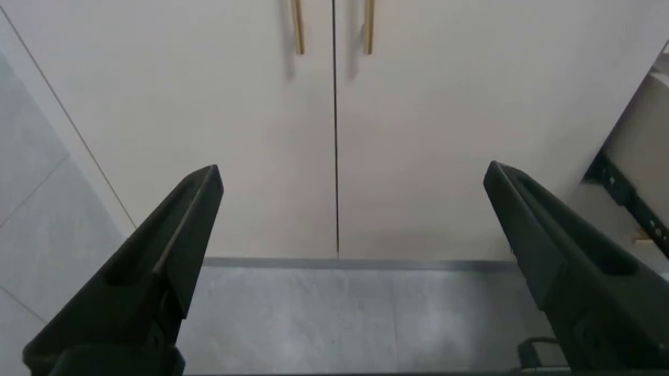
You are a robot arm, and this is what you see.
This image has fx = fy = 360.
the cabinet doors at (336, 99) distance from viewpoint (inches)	18.6
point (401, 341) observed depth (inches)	27.6
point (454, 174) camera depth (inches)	22.2
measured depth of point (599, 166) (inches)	22.4
